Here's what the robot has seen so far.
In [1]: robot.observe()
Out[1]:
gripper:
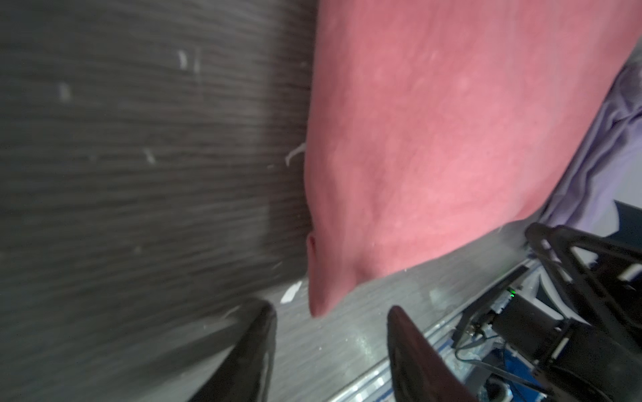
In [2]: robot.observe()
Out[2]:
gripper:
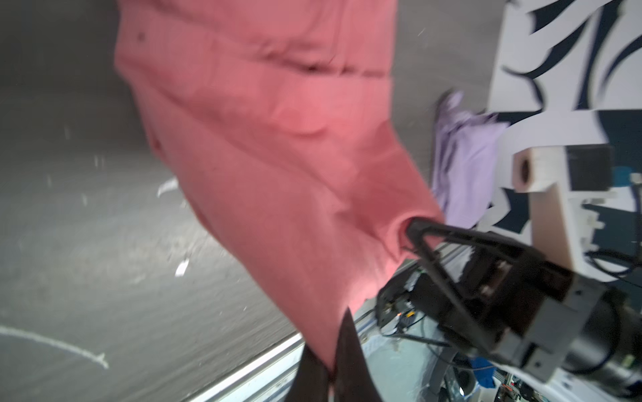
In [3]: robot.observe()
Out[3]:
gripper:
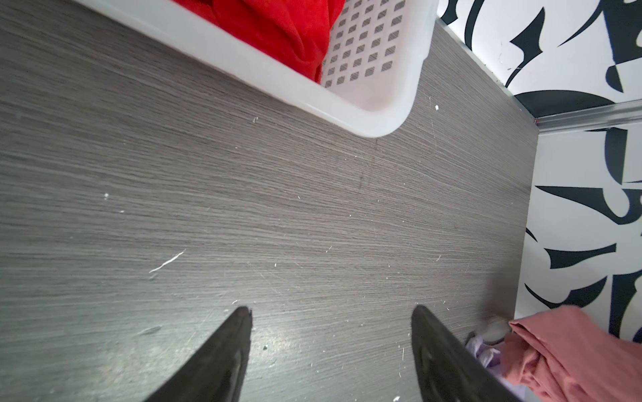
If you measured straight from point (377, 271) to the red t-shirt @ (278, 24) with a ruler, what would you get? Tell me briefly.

approx 25.5 centimeters

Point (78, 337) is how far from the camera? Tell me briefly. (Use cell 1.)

Approximately 6.0 centimeters.

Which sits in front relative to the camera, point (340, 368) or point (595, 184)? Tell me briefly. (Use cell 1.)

The closer one is point (340, 368).

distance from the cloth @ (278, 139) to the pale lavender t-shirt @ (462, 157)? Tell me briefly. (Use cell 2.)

It comes to 34.0 centimeters.

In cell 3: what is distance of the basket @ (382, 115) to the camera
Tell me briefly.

13.0 centimeters from the camera.

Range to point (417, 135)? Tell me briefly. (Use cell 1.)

That's 6.3 centimeters.

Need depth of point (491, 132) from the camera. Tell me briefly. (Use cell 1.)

Approximately 7.3 centimeters.

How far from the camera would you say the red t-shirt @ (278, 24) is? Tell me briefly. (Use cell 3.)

The camera is 15.5 centimeters from the red t-shirt @ (278, 24).

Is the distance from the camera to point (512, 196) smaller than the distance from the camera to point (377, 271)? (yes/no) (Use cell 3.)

No.

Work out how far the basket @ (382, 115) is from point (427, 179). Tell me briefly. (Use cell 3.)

About 22.4 centimeters apart.

